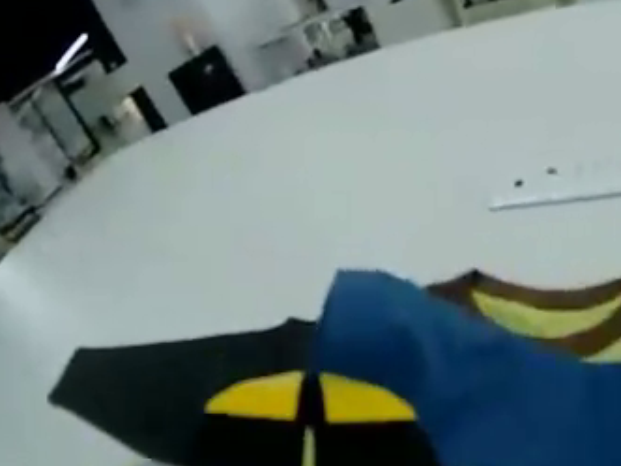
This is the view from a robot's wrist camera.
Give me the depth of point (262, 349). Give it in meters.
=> Roughly 0.31 meters.
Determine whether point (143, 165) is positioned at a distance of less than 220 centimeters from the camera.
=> Yes.
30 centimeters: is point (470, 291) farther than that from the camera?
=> No.
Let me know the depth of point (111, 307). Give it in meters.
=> Roughly 0.48 meters.
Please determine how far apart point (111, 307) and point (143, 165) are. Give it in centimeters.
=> Roughly 66 centimeters.
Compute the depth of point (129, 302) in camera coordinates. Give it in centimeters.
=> Roughly 47 centimeters.
